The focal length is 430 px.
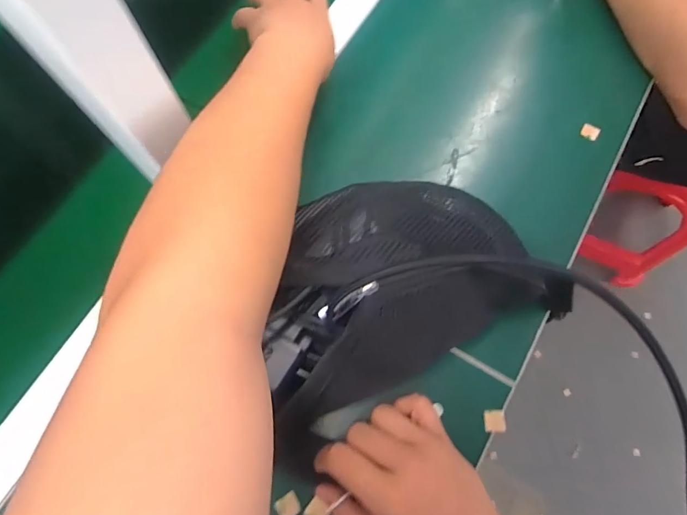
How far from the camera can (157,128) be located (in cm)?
27.9

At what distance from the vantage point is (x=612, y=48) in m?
0.455

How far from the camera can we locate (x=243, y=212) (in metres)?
0.217

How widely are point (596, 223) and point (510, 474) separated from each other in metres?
0.743

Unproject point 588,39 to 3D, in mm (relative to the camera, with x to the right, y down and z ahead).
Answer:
(264, -236, 465)

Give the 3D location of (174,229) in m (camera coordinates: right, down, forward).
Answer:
(-0.073, -0.012, 0.188)

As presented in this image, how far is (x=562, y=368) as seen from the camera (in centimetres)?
109.9

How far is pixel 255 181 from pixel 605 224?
4.252ft

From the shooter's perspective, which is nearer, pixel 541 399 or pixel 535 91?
pixel 535 91

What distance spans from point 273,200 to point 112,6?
0.122 m

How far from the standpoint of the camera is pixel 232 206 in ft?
0.689

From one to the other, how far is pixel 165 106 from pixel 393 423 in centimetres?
26.7

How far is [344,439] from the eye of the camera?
0.311 metres

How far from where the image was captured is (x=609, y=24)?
461 millimetres

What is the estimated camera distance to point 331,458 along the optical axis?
0.970ft

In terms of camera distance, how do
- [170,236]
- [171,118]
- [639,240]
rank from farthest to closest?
[639,240] → [171,118] → [170,236]

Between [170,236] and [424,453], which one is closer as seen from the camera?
[170,236]

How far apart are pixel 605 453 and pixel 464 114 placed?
3.069ft

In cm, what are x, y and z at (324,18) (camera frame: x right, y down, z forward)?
(-1.8, -23.0, 41.4)

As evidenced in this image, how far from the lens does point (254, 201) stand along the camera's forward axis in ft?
0.754

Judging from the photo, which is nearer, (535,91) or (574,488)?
(535,91)

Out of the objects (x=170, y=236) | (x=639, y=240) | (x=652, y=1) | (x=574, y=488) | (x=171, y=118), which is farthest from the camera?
(x=639, y=240)

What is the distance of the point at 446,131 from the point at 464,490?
41.6cm
